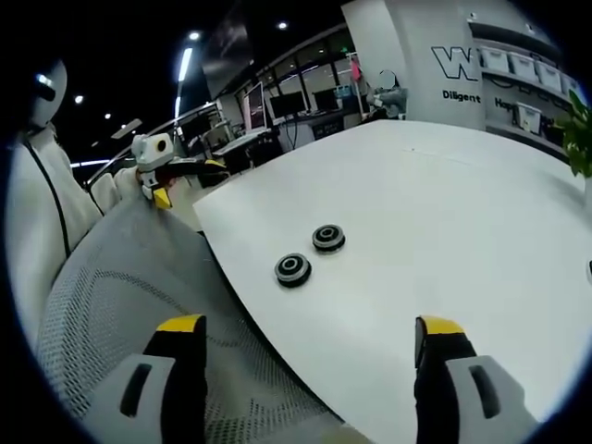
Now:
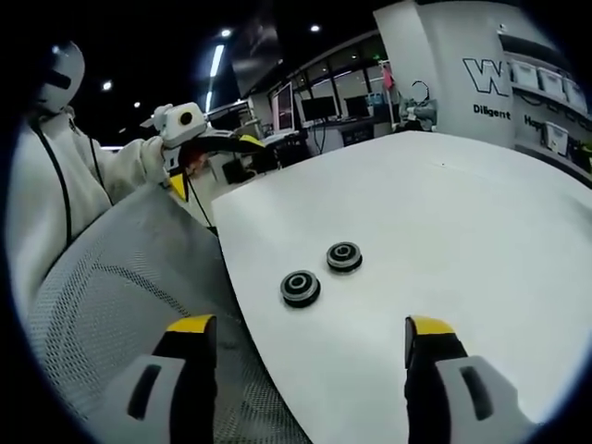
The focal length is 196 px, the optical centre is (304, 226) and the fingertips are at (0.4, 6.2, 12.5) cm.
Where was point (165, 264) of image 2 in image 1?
[159, 266]
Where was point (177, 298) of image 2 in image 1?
[173, 296]
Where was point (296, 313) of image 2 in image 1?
[291, 292]
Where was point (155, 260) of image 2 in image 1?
[150, 263]
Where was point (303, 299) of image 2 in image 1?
[296, 279]
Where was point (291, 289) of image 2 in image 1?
[284, 270]
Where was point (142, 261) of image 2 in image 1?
[138, 265]
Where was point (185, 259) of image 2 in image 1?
[177, 260]
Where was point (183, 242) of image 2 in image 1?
[174, 244]
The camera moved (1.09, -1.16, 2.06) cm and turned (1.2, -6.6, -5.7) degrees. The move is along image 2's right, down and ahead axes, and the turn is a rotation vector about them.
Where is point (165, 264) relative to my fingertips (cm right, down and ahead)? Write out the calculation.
Match in image 1: (159, 266)
Lens distortion: large, but it mostly cancels out here
Corrected for the turn = (159, 266) rotated by (-1.2, 6.6, 5.7) degrees = (188, 255)
Shift in x = 188 - 165 = 23 px
Pixels from centre = 188 - 304 = -116 px
Depth = (focal length * move right - pixels from centre * move ahead) / shift = (196 * 1.09 - (-116) * 2.06) / 23 = (213.64 - (-238.96)) / 23 = 452.6 / 23 = 19.7 cm
Right of the camera ≈ -17.5 cm
Down from the camera ≈ 4.7 cm
Offset = (right, down, depth) - fingertips = (-17.5, 4.7, 19.7) - (0.4, 6.2, 12.5) = (-17.9, -1.5, 7.2) cm
Is that point where the fingertips would close? no
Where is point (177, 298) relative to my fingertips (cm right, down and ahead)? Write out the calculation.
Match in image 1: (173, 296)
Lens distortion: too large to triangulate
Depth by eye ≈ 16.9 cm
Right of the camera ≈ -13.8 cm
Down from the camera ≈ 7.7 cm
Offset = (right, down, depth) - fingertips = (-13.8, 7.7, 16.9) - (0.4, 6.2, 12.5) = (-14.2, 1.5, 4.4) cm
Is that point where the fingertips would close? no
